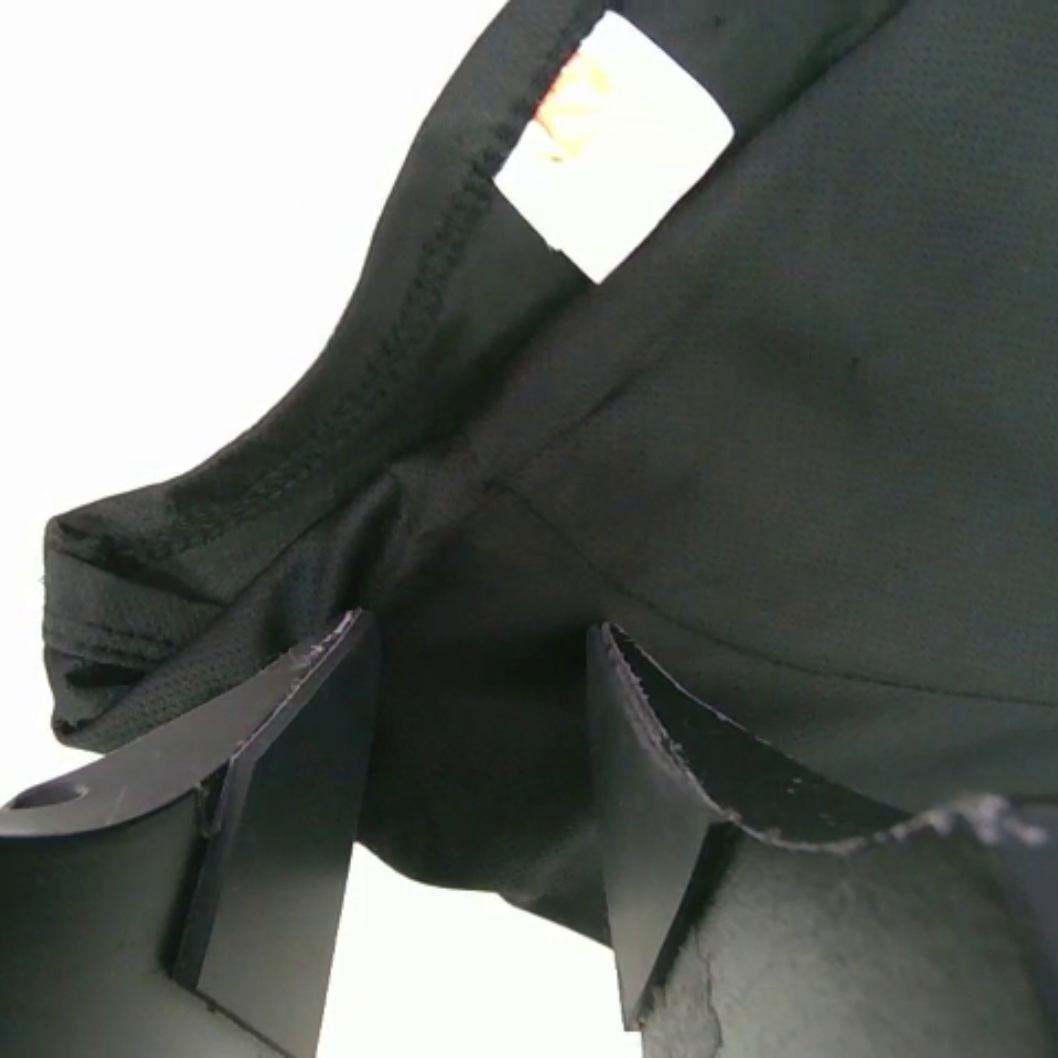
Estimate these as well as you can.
Planning a pinch grasp on the small white square label: how wide is it (inches)? Number only.
1.2
How far is the small white square label from me, looking through this camera (inches)? Number only.
4.9
